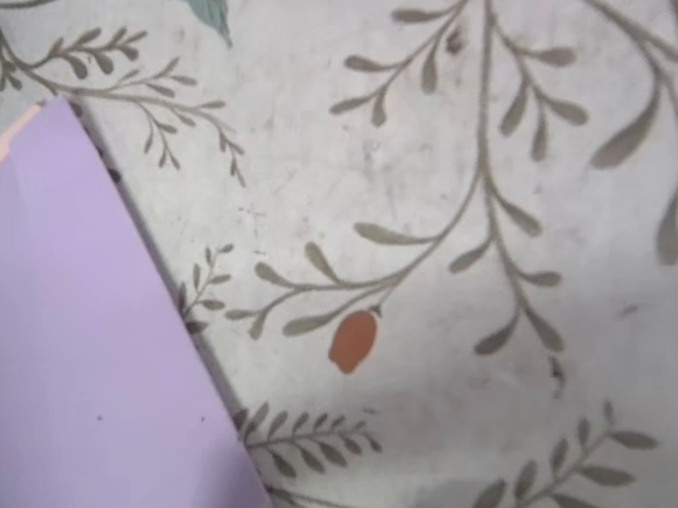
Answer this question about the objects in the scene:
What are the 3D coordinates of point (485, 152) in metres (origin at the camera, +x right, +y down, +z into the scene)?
(0.024, -0.016, 0.105)

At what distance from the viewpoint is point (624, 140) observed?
0.100 meters

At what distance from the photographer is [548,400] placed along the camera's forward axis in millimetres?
98

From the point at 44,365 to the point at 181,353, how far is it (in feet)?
0.120

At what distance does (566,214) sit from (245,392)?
0.208 ft

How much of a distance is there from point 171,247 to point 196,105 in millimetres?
29

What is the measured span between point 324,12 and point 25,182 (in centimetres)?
8.0

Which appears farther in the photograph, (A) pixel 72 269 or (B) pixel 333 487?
(A) pixel 72 269

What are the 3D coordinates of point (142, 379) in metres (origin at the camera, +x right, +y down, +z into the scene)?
(-0.042, 0.024, 0.119)

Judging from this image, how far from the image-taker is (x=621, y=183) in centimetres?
9.9

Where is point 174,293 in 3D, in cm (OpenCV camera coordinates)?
(-3.5, 0.8, 12.0)

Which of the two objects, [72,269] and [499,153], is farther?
[72,269]

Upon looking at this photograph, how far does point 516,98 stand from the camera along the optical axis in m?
0.105

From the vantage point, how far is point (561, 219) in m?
0.101

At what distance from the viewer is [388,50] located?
0.112 metres

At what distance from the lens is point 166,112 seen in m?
0.125

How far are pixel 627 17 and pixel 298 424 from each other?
8.4 centimetres

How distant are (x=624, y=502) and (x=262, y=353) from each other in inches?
2.45

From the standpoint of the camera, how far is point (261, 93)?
119 millimetres

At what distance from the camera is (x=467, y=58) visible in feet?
0.355

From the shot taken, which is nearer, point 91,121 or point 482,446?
point 482,446
